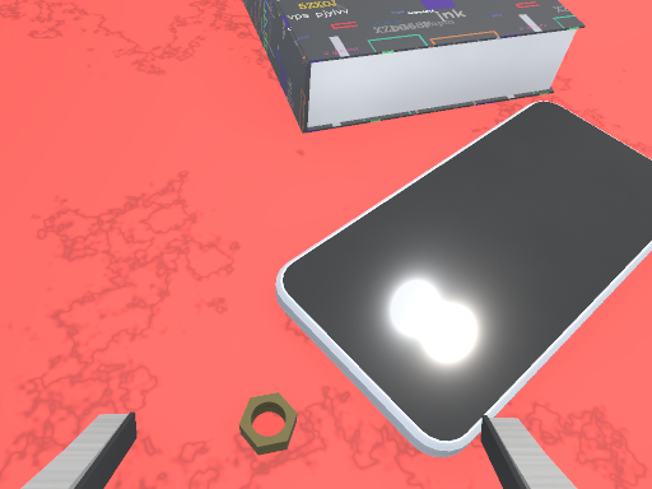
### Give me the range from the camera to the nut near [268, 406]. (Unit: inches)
~5.6 in

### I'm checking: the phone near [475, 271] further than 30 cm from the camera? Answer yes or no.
No

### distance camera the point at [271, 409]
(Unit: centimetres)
~14.4 cm

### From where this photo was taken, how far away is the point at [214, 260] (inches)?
~6.9 in

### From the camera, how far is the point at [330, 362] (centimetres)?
~15.6 cm

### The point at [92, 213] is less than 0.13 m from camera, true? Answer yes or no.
No

